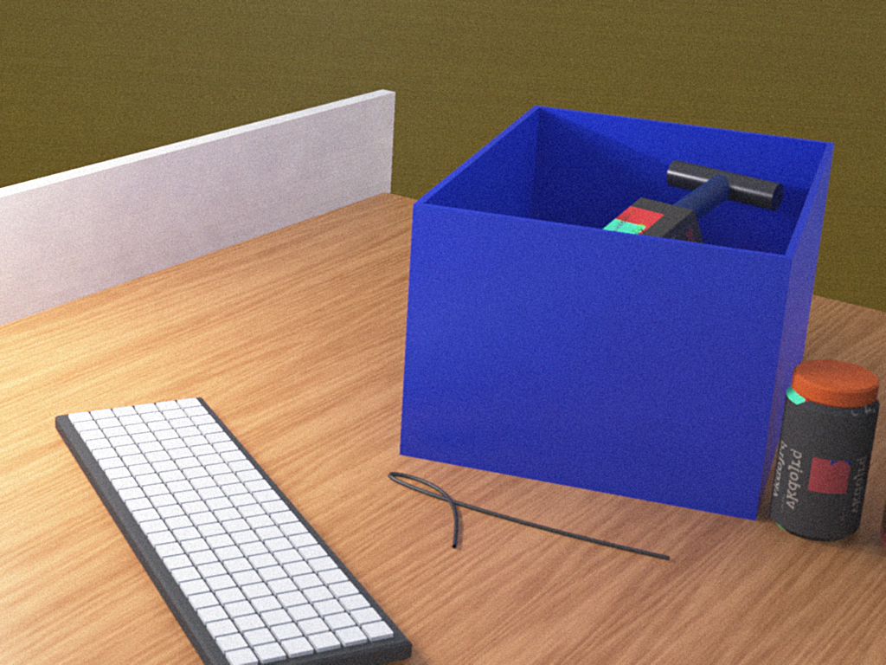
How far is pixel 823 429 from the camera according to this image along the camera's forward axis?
124.7 centimetres

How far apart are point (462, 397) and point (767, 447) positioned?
24.9 centimetres

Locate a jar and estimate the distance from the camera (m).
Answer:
[825, 449], 1.252 m

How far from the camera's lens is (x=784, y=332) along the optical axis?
128.5 centimetres

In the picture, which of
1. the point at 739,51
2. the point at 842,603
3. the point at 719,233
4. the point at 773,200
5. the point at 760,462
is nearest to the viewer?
the point at 842,603

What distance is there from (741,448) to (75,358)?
24.99 inches

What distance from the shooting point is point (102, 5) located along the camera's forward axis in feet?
12.194

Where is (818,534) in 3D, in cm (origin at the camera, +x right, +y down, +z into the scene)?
(29.1, 15.7, 127.7)

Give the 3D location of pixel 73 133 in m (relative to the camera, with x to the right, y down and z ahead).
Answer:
(-0.861, -0.462, 3.824)

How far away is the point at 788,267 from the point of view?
1.237 meters

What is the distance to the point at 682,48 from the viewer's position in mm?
3699

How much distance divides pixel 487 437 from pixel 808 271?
359 millimetres

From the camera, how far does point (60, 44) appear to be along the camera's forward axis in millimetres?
3752

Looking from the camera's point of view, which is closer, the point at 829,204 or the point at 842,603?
the point at 842,603

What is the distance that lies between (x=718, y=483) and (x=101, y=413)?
20.37 inches

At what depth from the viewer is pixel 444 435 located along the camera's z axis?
1369 mm

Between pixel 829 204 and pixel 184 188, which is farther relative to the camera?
pixel 829 204

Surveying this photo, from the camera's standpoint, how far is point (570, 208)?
1.688 meters
